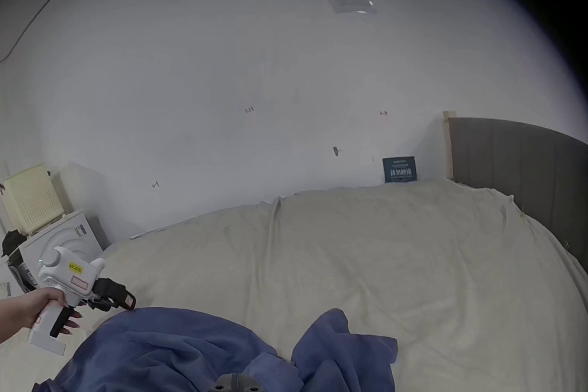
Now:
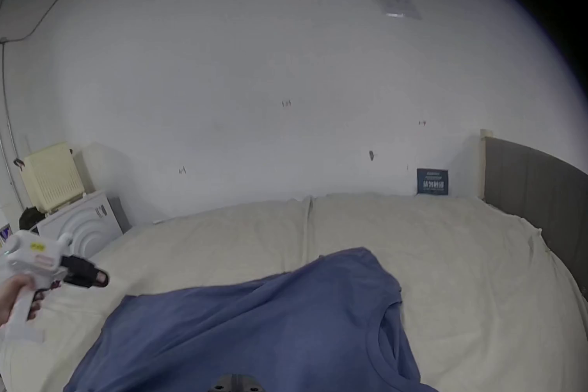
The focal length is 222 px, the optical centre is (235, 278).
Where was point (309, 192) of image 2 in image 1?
[278, 194]
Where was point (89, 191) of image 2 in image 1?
[68, 211]
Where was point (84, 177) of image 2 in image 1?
[63, 198]
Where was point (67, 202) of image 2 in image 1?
[48, 224]
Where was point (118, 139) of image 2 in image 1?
[93, 159]
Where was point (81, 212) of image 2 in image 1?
[61, 232]
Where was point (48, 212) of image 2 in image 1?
[29, 234]
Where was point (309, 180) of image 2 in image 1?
[277, 181]
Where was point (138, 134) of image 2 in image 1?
[111, 152]
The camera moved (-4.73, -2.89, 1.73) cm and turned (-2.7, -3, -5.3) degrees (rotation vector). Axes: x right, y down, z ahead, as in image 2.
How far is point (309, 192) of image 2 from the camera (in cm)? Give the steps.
Match in image 1: (278, 194)
Lens distortion: too large to triangulate
Estimated depth ≈ 98.3 cm
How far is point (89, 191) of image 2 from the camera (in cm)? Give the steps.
Match in image 1: (68, 211)
Lens distortion: too large to triangulate
Estimated depth ≈ 150.6 cm
